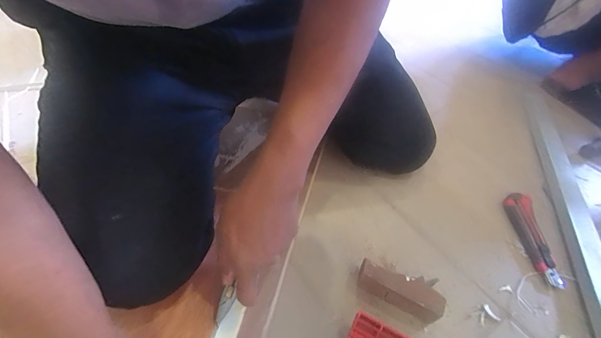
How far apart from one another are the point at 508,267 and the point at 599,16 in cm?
56.8

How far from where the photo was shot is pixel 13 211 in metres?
0.19

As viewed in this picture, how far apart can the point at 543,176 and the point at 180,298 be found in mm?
637

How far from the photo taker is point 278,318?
14.79 inches

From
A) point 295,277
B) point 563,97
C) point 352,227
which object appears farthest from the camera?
point 563,97

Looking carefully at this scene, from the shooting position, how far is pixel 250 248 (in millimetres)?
285

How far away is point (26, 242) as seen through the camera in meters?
0.19

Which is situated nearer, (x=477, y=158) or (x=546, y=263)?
(x=546, y=263)

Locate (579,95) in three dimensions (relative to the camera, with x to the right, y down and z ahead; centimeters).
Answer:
(65.8, -17.4, 67.2)

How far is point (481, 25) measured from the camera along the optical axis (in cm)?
115.1

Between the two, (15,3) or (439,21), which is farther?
(439,21)

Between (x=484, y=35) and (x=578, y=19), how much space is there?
0.54 metres

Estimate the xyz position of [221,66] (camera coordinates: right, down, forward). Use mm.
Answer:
(-93, -121, 338)

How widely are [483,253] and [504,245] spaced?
0.130 feet

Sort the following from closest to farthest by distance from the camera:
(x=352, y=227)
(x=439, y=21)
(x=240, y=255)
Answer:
(x=240, y=255) < (x=352, y=227) < (x=439, y=21)

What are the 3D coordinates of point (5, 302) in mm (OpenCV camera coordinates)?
(-198, 90, 191)

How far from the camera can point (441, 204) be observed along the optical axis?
499 mm

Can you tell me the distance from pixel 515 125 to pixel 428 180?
10.53 inches

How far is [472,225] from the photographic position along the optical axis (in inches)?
18.77

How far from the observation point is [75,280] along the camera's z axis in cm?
22.7

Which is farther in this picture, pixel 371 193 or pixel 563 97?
pixel 563 97

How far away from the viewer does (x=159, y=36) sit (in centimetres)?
31.3

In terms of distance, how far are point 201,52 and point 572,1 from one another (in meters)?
0.78
